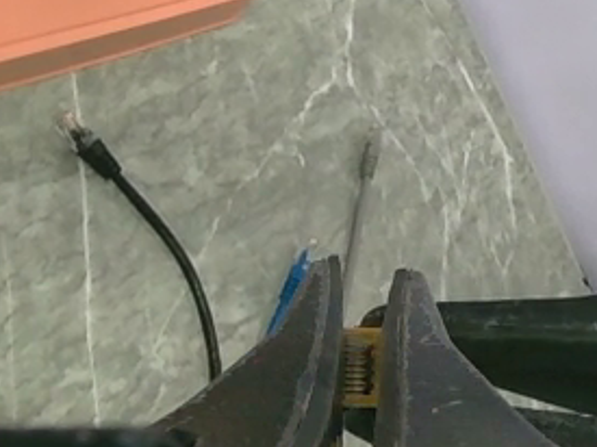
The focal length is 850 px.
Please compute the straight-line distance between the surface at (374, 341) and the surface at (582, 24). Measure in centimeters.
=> 68.7 cm
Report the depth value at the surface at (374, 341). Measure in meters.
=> 0.111 m
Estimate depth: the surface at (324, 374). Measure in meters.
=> 0.096 m
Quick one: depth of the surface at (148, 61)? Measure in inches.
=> 20.5 in
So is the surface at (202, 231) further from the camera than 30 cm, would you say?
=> Yep
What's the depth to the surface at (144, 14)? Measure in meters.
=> 0.484 m
